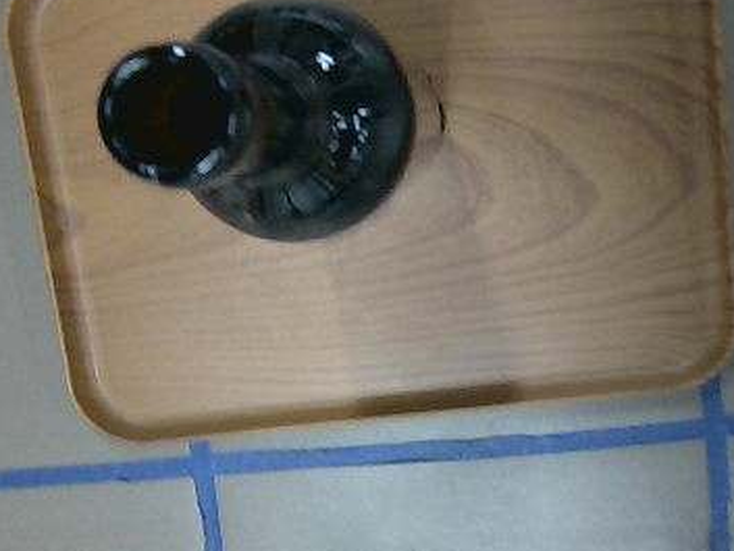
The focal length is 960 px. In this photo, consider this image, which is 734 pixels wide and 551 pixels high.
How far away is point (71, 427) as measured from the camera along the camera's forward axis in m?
0.484

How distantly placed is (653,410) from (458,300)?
0.345 feet

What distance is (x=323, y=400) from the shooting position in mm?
460

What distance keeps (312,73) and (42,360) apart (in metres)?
0.278

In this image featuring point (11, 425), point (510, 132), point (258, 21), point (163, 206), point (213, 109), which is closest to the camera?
point (213, 109)

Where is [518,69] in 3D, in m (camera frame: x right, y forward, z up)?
(0.067, 0.420, 0.091)

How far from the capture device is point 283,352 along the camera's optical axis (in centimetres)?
45.9

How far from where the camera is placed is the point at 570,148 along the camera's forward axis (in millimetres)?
422

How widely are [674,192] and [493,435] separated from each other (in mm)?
141

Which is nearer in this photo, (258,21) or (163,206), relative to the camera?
(258,21)

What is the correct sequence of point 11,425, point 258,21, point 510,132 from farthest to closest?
point 11,425, point 510,132, point 258,21

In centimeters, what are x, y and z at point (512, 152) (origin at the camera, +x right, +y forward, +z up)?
(6.5, 42.7, 5.5)

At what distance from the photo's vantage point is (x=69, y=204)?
463 millimetres

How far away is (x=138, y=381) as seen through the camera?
472 mm

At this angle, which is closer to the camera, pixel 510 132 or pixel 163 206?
pixel 510 132

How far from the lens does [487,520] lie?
459 millimetres

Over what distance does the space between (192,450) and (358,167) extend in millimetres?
248

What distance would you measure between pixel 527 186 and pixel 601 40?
72mm

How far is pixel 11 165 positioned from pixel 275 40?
0.789 ft

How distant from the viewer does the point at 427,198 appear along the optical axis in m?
0.436

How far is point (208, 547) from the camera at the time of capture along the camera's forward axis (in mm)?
484

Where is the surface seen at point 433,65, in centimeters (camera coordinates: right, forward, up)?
(3.0, 42.6, 9.3)

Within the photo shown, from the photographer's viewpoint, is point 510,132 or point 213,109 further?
point 510,132
